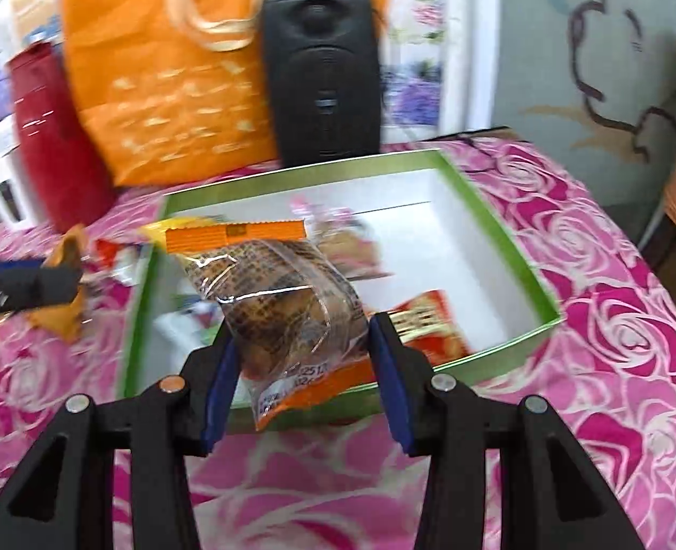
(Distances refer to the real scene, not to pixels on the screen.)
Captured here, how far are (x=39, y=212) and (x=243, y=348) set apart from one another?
0.581m

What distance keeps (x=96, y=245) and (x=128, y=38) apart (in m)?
0.249

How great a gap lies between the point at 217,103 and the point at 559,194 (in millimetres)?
461

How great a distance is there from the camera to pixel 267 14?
23.0 centimetres

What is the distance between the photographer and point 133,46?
262mm

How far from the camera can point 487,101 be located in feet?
1.387

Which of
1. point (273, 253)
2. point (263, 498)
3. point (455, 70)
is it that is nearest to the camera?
point (273, 253)

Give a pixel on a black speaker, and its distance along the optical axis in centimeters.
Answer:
[322, 72], 27.4 centimeters

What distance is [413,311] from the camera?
0.212 metres

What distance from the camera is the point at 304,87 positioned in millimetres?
283

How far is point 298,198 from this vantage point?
1.032 ft

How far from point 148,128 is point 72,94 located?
14.4 centimetres

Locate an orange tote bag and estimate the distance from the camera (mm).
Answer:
(170,77), 310 mm

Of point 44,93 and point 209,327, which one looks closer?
point 209,327

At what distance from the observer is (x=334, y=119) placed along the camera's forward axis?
12.17 inches

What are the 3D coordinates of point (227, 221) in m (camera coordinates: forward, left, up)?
(0.314, 0.110, 0.053)

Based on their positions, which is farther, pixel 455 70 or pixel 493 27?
pixel 455 70

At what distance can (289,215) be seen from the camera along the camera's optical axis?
326 millimetres

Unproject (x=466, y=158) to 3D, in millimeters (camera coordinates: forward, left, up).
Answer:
(416, -184, 157)

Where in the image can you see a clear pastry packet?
[287, 307]
